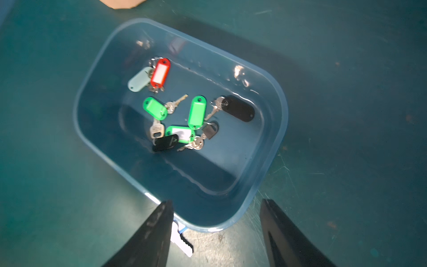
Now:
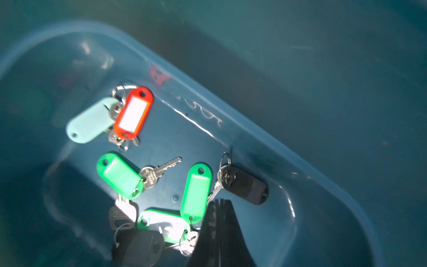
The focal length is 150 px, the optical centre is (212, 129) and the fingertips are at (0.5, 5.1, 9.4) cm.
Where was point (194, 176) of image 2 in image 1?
[195, 103]
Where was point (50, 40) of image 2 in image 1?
[124, 29]
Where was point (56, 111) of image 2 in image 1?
[122, 80]
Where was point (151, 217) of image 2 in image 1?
[172, 129]
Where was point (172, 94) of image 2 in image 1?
[184, 58]
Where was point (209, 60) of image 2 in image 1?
[203, 35]
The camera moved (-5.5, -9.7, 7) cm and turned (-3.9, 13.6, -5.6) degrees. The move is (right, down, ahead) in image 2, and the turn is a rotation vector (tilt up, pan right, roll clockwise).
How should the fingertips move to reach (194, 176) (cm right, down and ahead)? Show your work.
Match in image 1: (195, 103)
Lens distortion: small
Corrected for the turn = (195, 103) rotated by (3.9, -13.6, 5.6) degrees = (160, 87)
Parallax in y = 87 - 176 = -89 px
Pixels from centre = 87 - 129 = -42 px
Depth = (focal length * move down - pixels from centre * move ahead) / parallax = (150 * (-9.7) - (-42) * 7) / (-89) = (-1455 - (-294)) / (-89) = -1161 / (-89) = 13.0 cm
Right of the camera ~ -1.6 cm
Down from the camera ~ 3.9 cm
From the fingertips = (right, down, depth) - fingertips = (-1.6, 3.9, 13.0) - (0.5, 5.1, 9.4) = (-2.1, -1.2, 3.6) cm
Between the fingers? no
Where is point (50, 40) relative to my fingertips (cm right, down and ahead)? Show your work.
Match in image 1: (124, 29)
Lens distortion: small, but non-square pixels can throw off triangulation
Estimated depth ~ 8.6 cm
Right of the camera ~ -9.4 cm
Down from the camera ~ -4.7 cm
From the fingertips = (right, down, depth) - fingertips = (-9.4, -4.7, 8.6) - (0.5, 5.1, 9.4) = (-9.9, -9.8, -0.8) cm
Between the fingers? no
